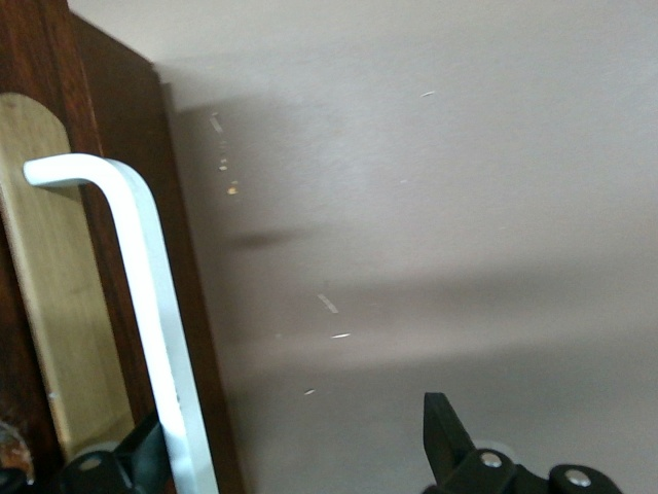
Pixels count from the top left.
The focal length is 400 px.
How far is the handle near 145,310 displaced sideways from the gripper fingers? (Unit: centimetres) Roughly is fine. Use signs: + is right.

-5

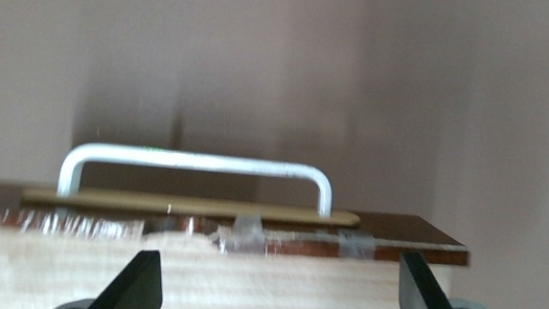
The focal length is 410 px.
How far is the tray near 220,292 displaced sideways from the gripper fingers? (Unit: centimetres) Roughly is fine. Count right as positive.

-5

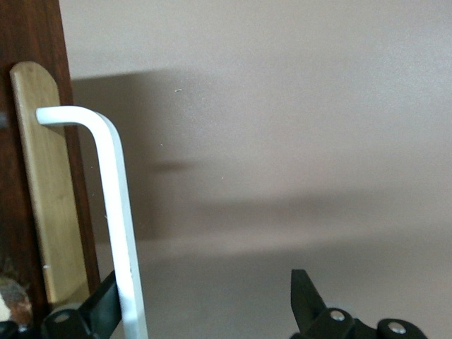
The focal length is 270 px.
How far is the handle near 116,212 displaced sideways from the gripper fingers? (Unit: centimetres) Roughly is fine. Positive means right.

-4

